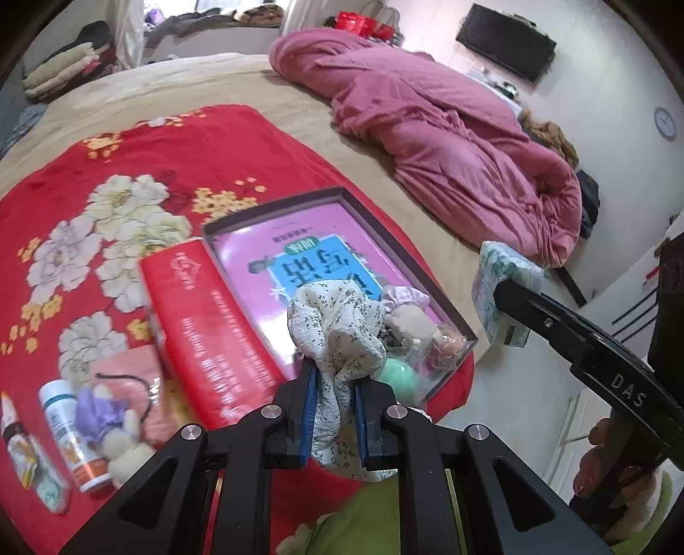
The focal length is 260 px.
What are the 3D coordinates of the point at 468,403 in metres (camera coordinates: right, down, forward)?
(0.478, 0.406, 0.816)

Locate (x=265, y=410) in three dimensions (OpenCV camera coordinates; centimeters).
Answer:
(-2.3, 3.9, 7.8)

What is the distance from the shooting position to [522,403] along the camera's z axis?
886mm

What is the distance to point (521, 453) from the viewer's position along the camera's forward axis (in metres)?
0.764

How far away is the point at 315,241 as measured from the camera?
348 mm

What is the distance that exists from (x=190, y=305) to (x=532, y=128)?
211.2 centimetres

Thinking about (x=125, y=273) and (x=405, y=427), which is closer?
(x=405, y=427)

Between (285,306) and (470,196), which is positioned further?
(470,196)

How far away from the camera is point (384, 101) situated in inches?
19.89

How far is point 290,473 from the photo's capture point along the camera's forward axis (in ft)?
0.624

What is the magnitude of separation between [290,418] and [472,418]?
97.0cm

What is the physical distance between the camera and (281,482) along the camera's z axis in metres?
0.183

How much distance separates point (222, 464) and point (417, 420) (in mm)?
62

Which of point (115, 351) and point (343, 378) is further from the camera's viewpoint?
point (115, 351)

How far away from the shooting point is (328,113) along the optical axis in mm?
658

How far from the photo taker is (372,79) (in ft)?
1.786

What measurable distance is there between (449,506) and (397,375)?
0.613 ft

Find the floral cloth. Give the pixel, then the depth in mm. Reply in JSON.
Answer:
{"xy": [337, 337], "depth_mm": 105}
